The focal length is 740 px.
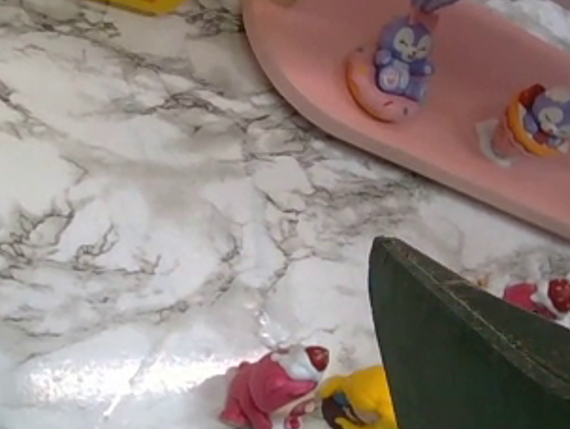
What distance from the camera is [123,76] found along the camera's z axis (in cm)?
45.1

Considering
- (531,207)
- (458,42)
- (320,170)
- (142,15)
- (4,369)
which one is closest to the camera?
(4,369)

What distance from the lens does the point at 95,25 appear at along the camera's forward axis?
45.4 cm

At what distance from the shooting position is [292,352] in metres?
0.378

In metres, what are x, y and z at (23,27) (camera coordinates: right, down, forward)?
(-0.158, -0.113, 0.425)

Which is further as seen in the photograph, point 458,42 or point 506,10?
point 506,10

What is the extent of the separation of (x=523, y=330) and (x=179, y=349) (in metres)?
0.323

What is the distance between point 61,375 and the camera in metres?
0.365

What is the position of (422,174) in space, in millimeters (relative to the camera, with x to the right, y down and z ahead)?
(99, -30, 558)

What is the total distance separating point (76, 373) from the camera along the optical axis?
0.370 metres

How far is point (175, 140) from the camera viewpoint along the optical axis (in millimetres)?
455

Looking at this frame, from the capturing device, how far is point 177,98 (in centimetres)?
46.7

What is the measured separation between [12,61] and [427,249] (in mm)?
306

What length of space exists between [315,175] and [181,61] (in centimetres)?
11.8

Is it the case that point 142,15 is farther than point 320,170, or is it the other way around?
point 320,170

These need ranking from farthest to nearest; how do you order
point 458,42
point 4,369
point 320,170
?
point 458,42 > point 320,170 > point 4,369

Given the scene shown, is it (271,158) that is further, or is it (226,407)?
(271,158)

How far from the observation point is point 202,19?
1.650 feet

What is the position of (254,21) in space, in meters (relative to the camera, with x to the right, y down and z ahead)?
(-0.021, -0.130, 0.490)

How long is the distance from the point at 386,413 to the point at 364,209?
0.515 feet

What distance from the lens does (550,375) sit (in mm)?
85

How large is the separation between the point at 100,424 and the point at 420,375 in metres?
0.282

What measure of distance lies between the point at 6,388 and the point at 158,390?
0.080 metres
